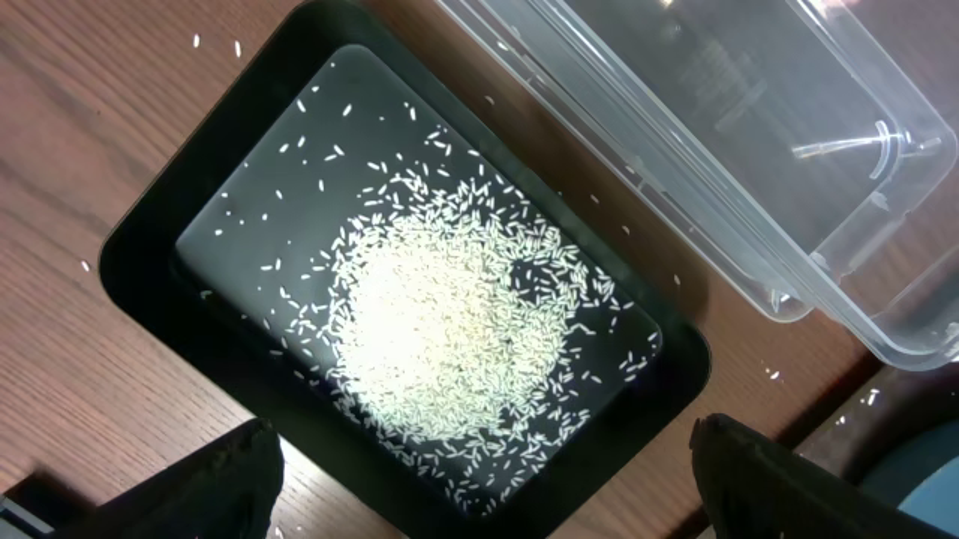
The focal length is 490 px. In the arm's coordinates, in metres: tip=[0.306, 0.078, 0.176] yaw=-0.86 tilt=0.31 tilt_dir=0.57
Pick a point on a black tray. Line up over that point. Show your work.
Black tray: pixel (155, 274)
Spot straight below the gripper: (467, 282)
Gap right in the picture ≈ -0.169 m
Gap up in the picture ≈ 0.004 m
Picture right, in the arm's axes = (cos(yaw), sin(yaw)) = (cos(-0.86), sin(-0.86)) = (0.652, -0.758)
Picture up, in the arm's axes = (-sin(yaw), cos(yaw)) = (0.758, 0.652)
Move = gap right × picture right + gap up × picture up = -0.169 × (0.652, -0.758) + 0.004 × (0.758, 0.652) = (-0.107, 0.131) m
Goal = tip + move = (0.306, 0.078) + (-0.107, 0.131) = (0.199, 0.209) m
Distance to move = √((-0.107)² + 0.131²) = 0.169 m
Lined up before the move (within 0.02 m)? 0.169 ≥ 0.02, so no
